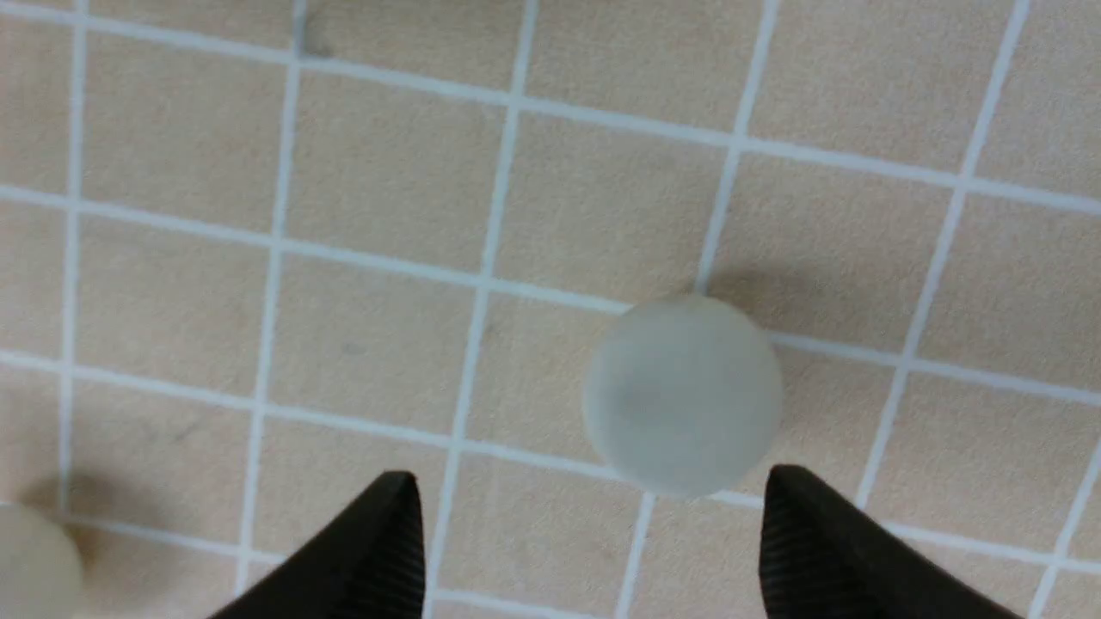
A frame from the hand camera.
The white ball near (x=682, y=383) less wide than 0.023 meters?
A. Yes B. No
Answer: B.
